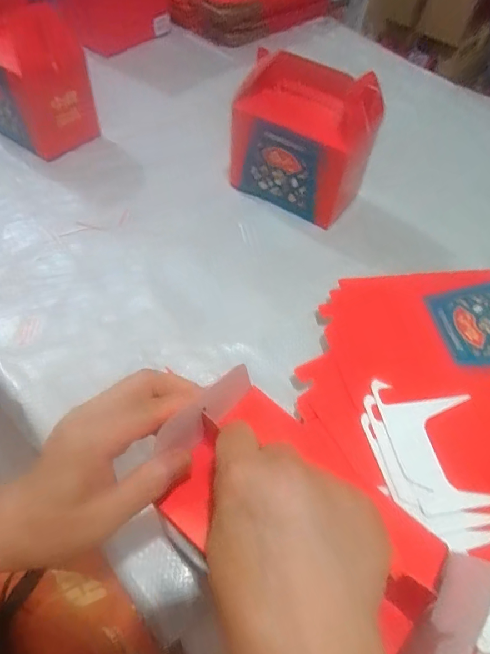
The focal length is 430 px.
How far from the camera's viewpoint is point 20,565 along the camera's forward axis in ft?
0.777

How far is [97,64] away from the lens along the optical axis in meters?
0.710

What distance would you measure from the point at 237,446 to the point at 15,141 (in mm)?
686

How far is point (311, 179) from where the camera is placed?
1.778ft

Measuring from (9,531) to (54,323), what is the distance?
277 millimetres

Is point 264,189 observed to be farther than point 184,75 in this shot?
No

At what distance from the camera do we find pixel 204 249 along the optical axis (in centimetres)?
55.4

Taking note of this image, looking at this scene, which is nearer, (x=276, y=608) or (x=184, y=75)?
(x=276, y=608)

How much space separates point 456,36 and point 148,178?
1.191 meters

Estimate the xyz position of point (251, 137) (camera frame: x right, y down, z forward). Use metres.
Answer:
(0.009, -0.239, 0.542)

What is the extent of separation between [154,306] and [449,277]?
358 mm

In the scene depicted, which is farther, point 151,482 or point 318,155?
point 318,155

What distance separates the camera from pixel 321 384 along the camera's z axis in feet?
1.409

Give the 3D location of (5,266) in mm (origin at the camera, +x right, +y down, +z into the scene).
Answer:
(-288, -72, 515)

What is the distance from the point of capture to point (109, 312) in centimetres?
49.1

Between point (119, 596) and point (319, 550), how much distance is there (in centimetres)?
27.6

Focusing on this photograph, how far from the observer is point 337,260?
58.1cm

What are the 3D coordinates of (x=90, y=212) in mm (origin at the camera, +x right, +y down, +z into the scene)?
(-212, -157, 589)

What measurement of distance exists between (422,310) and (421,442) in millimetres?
156

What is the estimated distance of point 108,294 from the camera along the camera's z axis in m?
0.507

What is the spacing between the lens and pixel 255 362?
18.43 inches

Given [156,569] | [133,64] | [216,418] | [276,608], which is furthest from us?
[133,64]

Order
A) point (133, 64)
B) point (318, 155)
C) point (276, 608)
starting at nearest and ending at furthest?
point (276, 608), point (318, 155), point (133, 64)
